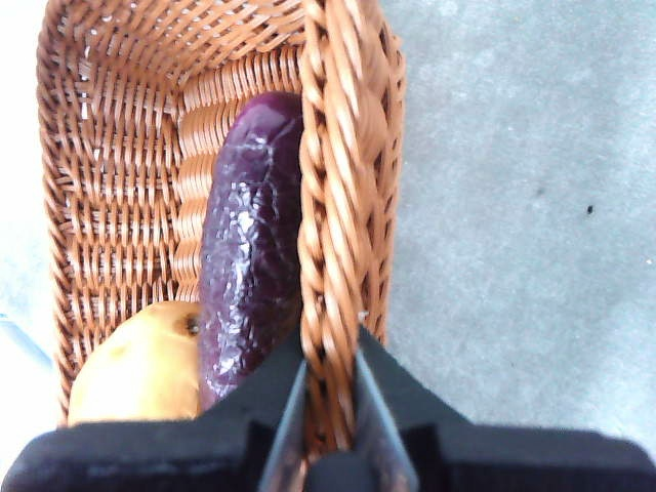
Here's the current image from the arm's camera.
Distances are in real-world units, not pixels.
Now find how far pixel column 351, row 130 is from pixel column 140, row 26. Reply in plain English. About 177 mm apart.
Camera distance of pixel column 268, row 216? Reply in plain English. Around 145 mm.
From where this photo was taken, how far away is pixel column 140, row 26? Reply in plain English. Approximately 231 mm.
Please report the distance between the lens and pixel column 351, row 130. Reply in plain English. Close to 109 mm.
